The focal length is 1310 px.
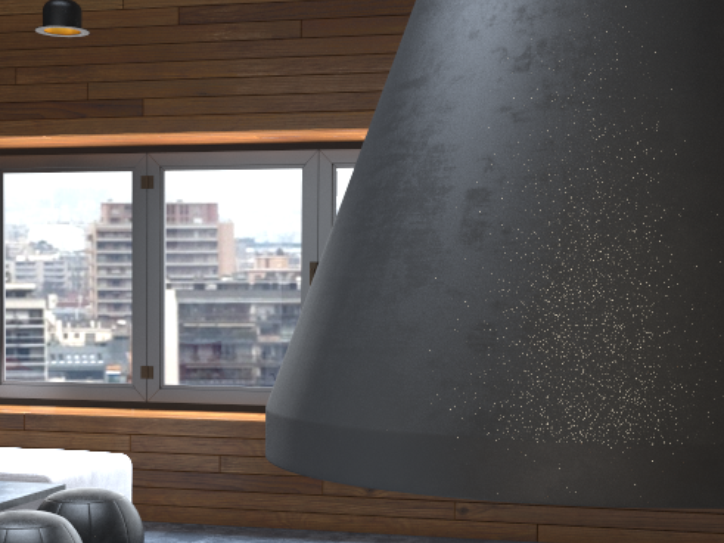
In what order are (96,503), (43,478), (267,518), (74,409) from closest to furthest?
(96,503), (43,478), (267,518), (74,409)

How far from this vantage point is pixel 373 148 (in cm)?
222

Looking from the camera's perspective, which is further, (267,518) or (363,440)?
(267,518)

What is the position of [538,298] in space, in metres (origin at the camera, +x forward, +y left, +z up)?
(1.87, -0.25, -0.04)

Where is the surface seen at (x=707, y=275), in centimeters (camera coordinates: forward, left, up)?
(186, -49, -1)

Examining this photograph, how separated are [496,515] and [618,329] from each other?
176 inches

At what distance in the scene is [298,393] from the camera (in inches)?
83.4

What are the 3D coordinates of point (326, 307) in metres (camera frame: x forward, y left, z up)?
(2.15, 0.06, -0.06)

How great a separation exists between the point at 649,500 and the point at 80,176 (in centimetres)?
585

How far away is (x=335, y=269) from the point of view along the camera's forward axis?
217 centimetres

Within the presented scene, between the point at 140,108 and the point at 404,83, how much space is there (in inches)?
181

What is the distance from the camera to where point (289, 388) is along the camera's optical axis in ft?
7.09

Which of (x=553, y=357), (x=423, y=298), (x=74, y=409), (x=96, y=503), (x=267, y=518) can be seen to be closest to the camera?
(x=553, y=357)

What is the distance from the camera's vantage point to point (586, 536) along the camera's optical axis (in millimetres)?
6048

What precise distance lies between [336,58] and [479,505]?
2.25m

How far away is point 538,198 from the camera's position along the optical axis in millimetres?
1929

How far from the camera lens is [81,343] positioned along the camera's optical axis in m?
7.20

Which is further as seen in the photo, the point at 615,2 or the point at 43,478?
the point at 43,478

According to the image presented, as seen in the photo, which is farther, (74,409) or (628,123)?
(74,409)

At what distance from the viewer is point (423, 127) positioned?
6.89ft

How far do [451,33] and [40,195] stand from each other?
5.48 meters

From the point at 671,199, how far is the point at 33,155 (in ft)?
19.2

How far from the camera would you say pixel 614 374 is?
1.81 meters
